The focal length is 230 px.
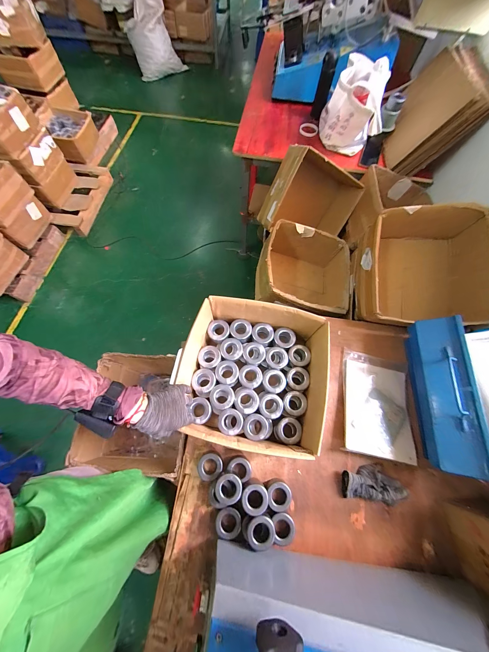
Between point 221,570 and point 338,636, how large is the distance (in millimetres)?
226

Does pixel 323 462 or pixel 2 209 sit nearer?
pixel 323 462

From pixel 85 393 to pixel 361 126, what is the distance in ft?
4.20

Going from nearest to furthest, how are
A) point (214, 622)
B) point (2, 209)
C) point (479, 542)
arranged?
point (214, 622), point (479, 542), point (2, 209)

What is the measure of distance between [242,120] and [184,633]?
180.9 centimetres

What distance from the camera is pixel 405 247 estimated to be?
2.629 feet

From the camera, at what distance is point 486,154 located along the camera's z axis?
85.3 centimetres

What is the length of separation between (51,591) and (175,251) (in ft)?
5.19

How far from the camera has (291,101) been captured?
3.723 ft

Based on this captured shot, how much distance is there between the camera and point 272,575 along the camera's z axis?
453 millimetres

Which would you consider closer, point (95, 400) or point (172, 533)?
point (95, 400)

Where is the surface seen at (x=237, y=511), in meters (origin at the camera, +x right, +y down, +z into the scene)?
(-0.016, 0.440, 0.536)

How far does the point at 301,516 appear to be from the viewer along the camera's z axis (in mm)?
558

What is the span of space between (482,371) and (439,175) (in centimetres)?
88.7

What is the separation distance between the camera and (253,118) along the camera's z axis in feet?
3.65

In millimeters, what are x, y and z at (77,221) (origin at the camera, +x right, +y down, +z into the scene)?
(-1177, -732, 1589)

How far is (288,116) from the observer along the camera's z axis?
3.601 feet

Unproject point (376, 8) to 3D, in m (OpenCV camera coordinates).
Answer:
(0.559, -1.347, 0.957)

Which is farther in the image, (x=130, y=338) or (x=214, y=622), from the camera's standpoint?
(x=130, y=338)

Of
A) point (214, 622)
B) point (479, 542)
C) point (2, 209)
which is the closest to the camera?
point (214, 622)

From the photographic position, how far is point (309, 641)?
1.130 ft

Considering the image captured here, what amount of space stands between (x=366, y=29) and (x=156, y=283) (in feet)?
5.35

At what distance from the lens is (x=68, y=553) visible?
32.8 cm
